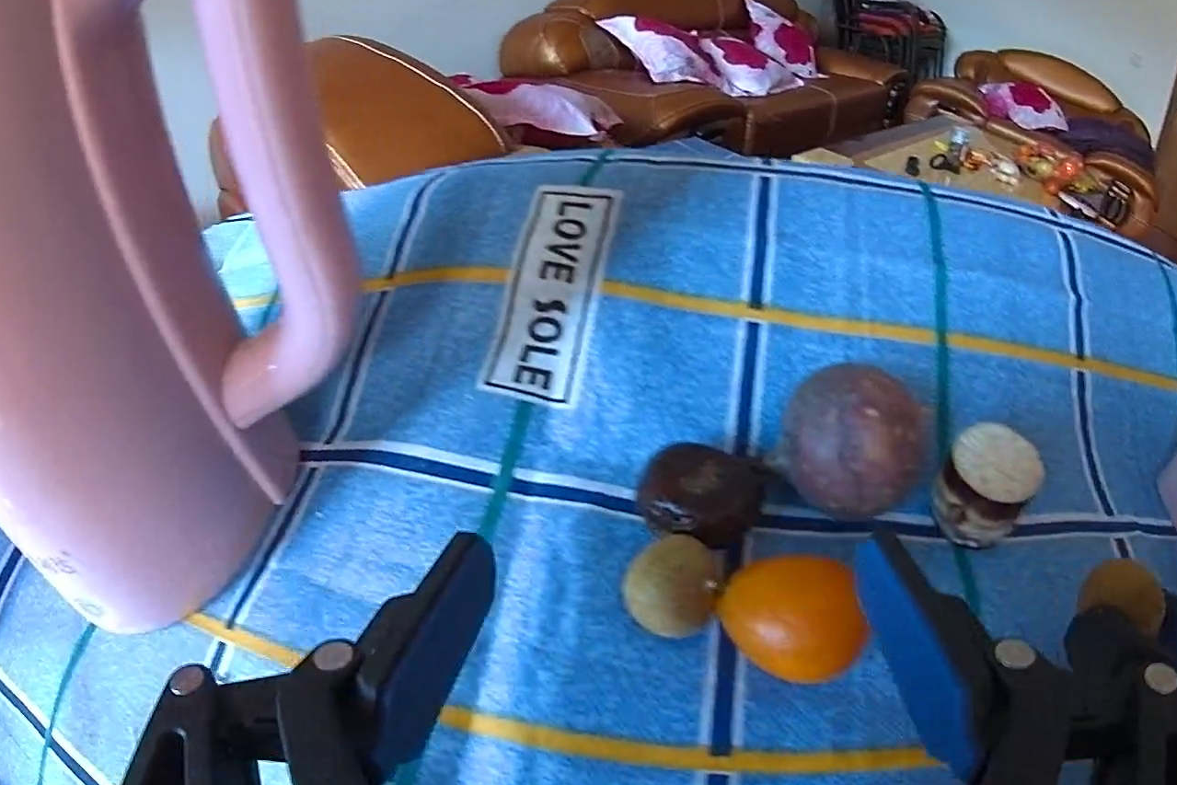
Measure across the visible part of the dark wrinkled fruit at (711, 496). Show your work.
Physical size: about 3.6 cm
Opposite edges: (642, 477), (759, 510)
Apparent size = sqrt((759 - 642)^2 + (510 - 477)^2) = 122 px
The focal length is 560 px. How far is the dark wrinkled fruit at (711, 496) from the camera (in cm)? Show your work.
Distance = focal length * physical size / apparent size = 560 * 3.6 / 122 = 16.5 cm
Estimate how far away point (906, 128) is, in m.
1.67
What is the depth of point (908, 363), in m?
0.21
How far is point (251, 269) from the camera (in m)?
0.24
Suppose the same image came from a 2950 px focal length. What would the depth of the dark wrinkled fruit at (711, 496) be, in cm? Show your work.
Distance = focal length * physical size / apparent size = 2950 * 3.6 / 122 = 87.0 cm
